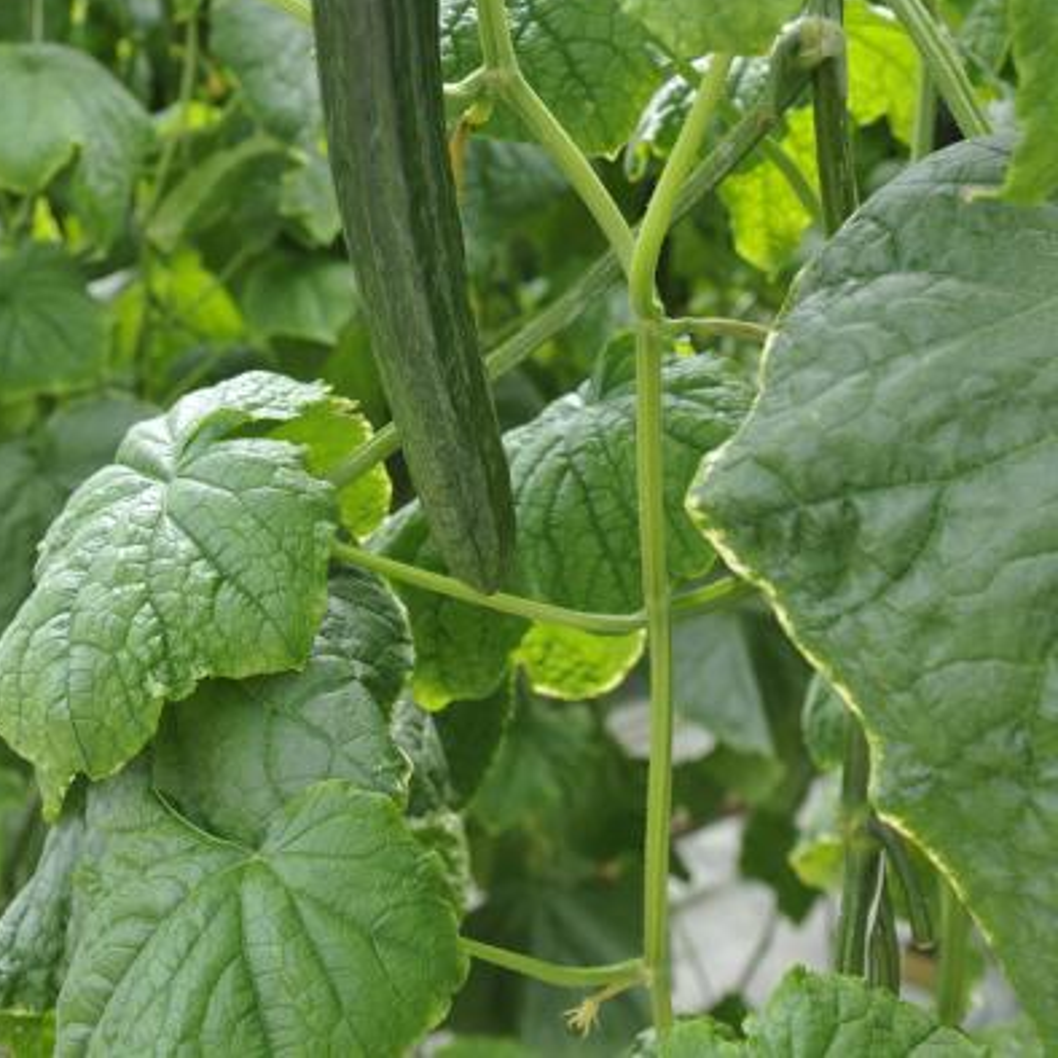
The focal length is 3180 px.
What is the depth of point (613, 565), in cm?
127.6
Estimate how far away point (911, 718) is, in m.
0.955
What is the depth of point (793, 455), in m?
0.990
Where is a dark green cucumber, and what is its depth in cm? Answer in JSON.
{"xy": [398, 122], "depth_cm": 108.5}
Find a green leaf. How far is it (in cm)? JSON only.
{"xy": [165, 578], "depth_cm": 113.8}
